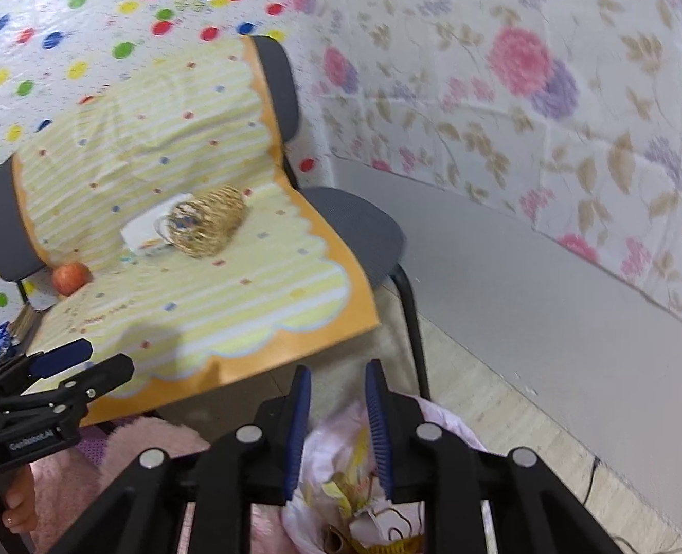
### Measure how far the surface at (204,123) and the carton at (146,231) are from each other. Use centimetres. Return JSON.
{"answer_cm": 23.9}

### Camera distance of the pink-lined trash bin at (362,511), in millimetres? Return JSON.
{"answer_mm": 357}

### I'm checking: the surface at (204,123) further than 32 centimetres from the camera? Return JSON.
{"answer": true}

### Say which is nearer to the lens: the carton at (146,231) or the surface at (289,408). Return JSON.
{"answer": "surface at (289,408)"}

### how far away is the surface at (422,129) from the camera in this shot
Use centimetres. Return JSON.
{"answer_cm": 57.8}

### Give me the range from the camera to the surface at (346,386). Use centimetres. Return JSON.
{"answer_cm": 77.9}

